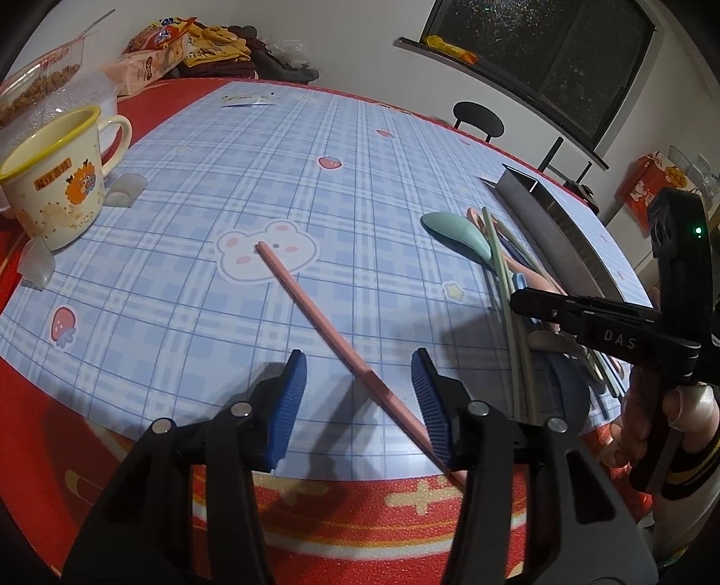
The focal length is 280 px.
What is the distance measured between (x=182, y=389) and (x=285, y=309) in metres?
0.073

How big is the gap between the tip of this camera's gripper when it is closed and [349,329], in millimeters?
30

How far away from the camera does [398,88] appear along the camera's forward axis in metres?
1.029

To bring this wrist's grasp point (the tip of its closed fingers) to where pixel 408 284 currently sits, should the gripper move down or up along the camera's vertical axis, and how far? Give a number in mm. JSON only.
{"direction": "up", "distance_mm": 38}

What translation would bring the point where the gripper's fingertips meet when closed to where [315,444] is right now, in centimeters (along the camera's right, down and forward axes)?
(-2.0, 3.7, -1.8)

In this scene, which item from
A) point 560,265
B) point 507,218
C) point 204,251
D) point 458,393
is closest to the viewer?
point 458,393

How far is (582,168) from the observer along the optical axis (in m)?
1.254

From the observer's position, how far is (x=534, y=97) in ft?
3.460

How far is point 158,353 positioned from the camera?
113 mm

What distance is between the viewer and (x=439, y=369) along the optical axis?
0.157m

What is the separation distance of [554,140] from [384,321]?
1.741 metres

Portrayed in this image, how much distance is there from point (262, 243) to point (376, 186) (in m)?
0.139

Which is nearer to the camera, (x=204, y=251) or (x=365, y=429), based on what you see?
(x=365, y=429)

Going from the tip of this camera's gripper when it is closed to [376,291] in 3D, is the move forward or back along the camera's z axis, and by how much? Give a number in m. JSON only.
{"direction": "forward", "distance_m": 0.049}

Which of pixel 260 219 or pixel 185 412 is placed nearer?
pixel 185 412

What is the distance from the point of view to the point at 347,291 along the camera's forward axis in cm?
17.2

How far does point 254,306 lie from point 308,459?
86 mm

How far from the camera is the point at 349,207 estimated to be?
226mm

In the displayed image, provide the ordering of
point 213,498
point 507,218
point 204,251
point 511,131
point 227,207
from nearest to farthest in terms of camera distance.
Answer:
point 213,498 < point 204,251 < point 227,207 < point 507,218 < point 511,131

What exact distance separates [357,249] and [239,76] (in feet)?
2.390

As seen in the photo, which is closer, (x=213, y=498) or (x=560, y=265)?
(x=213, y=498)

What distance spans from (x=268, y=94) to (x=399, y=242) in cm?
39.1

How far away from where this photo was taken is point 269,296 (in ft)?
0.505

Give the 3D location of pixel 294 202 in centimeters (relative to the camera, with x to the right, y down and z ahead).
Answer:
(-5.3, -6.9, 21.1)

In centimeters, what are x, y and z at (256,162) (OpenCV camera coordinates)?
(-9.9, -12.2, 23.4)

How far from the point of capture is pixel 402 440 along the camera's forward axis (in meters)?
0.125

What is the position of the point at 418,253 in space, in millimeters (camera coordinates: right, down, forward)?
(46, -28, 214)
